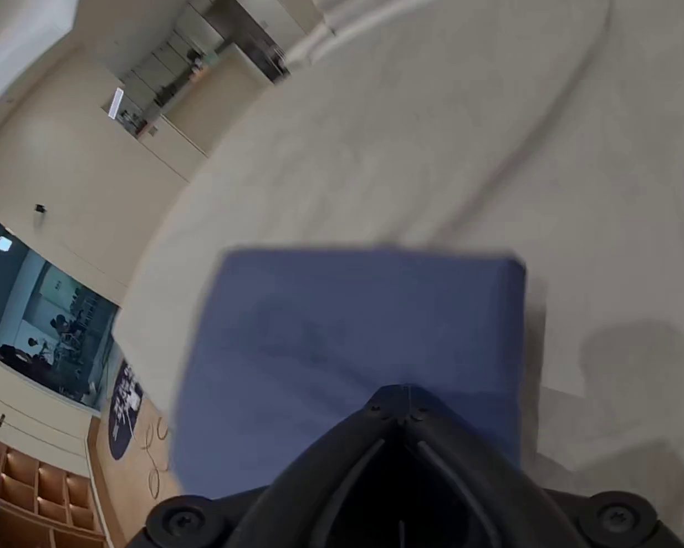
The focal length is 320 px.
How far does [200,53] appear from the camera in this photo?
4670 millimetres

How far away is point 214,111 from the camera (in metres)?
3.608

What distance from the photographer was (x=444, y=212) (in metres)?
0.186

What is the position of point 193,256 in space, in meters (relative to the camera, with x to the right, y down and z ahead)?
(-0.251, -0.026, 0.500)

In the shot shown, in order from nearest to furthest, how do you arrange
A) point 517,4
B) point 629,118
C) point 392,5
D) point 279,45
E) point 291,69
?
point 629,118, point 517,4, point 392,5, point 291,69, point 279,45

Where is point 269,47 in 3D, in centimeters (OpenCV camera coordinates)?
(-148.4, -398.3, 465.0)

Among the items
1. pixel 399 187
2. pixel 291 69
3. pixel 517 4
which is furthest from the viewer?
pixel 291 69

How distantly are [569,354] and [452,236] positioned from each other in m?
0.095

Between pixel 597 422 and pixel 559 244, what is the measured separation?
84 mm

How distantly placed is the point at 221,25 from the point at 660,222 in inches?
257.73

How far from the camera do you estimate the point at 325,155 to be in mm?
346

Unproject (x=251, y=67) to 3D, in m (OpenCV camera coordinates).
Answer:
(-1.428, -2.909, 3.829)

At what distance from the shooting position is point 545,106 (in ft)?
0.553

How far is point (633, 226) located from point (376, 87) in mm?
369

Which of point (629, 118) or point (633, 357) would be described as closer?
point (633, 357)

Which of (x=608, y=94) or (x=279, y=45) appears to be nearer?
(x=608, y=94)

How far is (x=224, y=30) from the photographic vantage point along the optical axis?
172.07 inches

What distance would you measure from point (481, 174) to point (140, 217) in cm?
350.5

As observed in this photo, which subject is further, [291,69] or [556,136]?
[291,69]

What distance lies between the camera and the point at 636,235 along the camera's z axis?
98 mm

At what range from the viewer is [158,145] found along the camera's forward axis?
2.945 metres

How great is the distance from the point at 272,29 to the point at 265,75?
813 mm

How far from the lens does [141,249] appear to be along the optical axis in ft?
9.477
